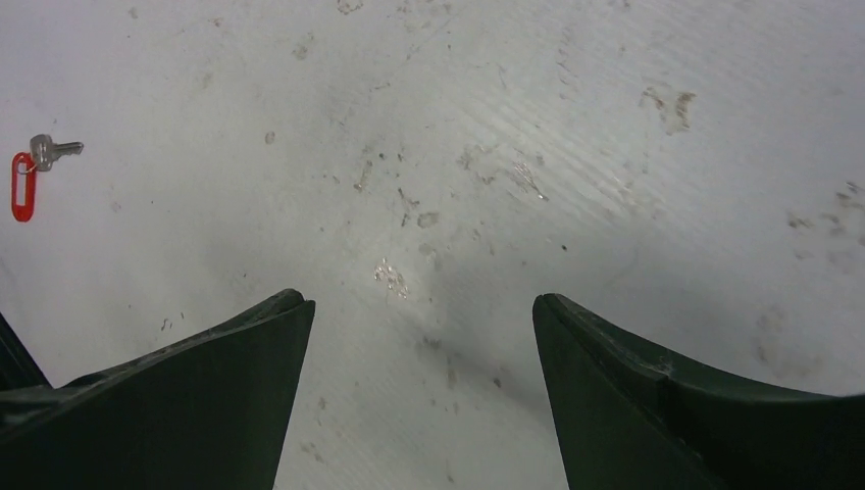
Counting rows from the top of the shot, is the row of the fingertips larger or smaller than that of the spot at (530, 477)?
smaller
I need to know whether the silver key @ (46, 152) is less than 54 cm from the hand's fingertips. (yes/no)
yes
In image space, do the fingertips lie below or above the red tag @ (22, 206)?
below
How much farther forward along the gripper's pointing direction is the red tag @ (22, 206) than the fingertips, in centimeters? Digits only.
14
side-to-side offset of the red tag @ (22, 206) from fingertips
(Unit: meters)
0.29 to the left
